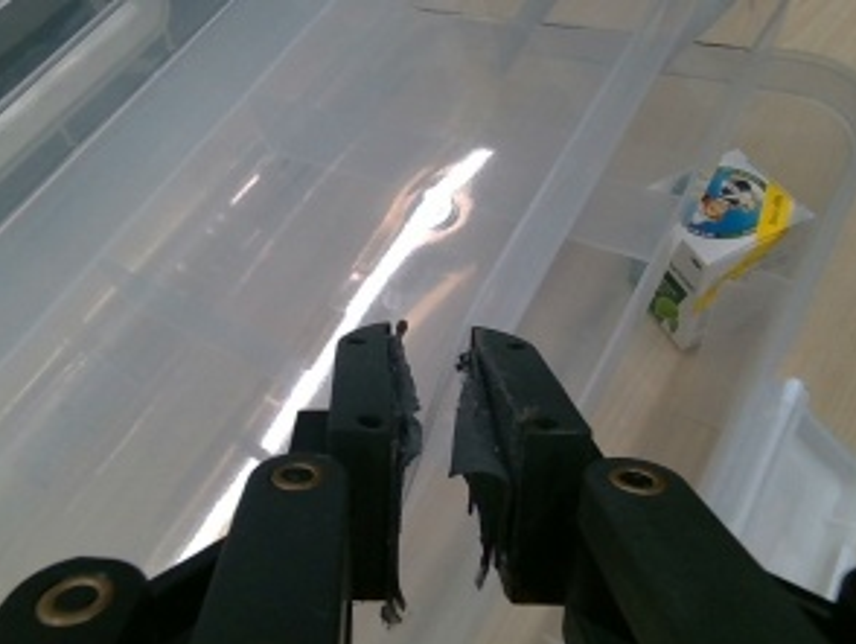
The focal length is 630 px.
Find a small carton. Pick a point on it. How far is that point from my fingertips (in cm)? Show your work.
Where the fingertips would meet: pixel (435, 386), depth ≈ 11.2 cm
Small carton: pixel (743, 211), depth ≈ 24.4 cm
Forward = object depth - fingertip depth = 24.4 - 11.2 = 13.2 cm
Right of the fingertips ≈ 13.3 cm
Down from the fingertips ≈ -6.0 cm
Total distance = sqrt(forward^2 + right^2 + down^2) = sqrt(13.2^2 + 13.3^2 + (-6.0)^2) = 19.7 cm
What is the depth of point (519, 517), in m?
0.077
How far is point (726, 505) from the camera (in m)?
0.159
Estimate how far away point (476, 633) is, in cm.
24.7
